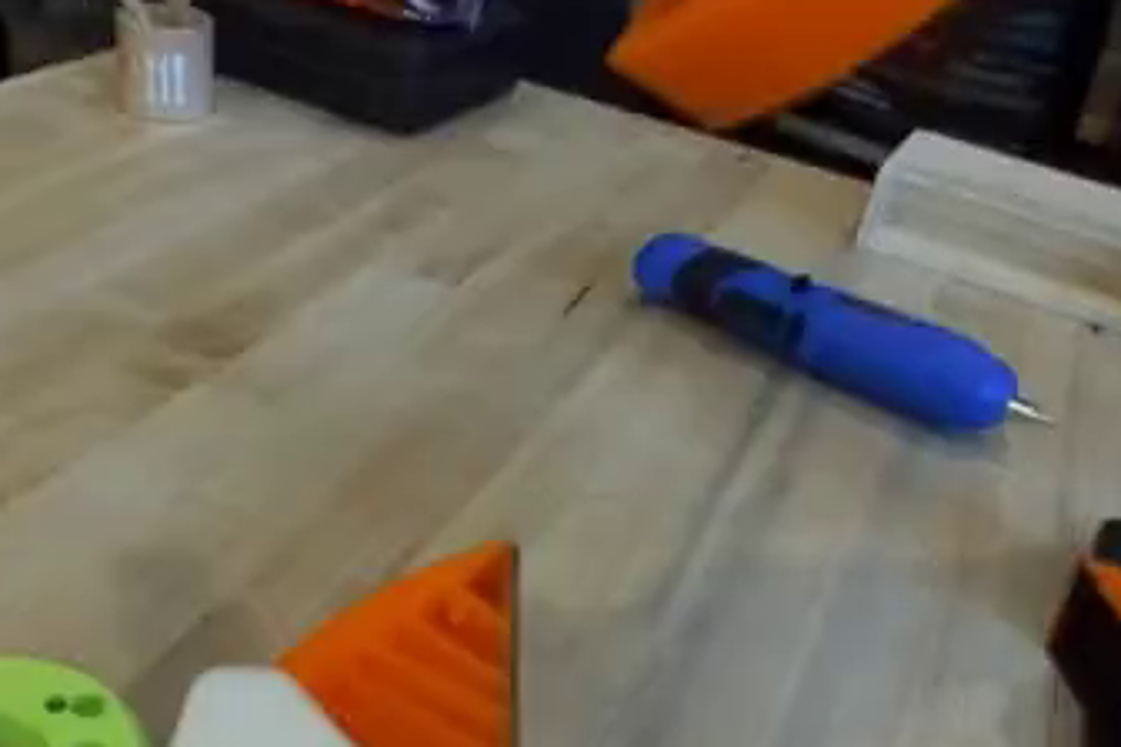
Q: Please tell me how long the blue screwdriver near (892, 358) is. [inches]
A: around 8.9 in
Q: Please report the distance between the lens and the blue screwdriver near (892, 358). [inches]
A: around 22.8 in
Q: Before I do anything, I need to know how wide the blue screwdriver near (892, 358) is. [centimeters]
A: around 4.3 cm
